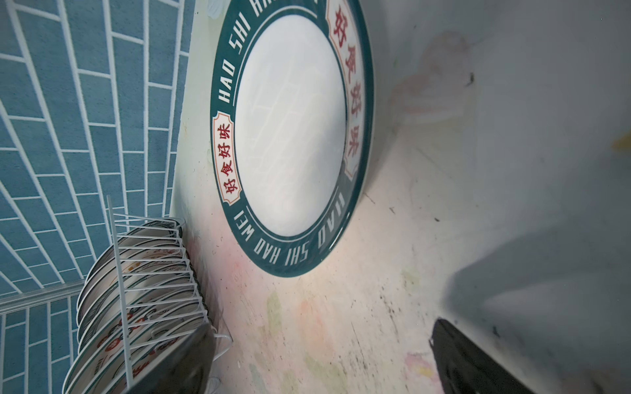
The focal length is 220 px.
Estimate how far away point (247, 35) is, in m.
0.179
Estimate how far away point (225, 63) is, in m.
0.201
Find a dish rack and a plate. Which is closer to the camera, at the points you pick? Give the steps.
Dish rack: at (148, 346), depth ≈ 28.8 cm
Plate: at (292, 91), depth ≈ 16.6 cm
Compare the depths: 16.6 < 28.8
Answer: plate
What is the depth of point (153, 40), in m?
0.338
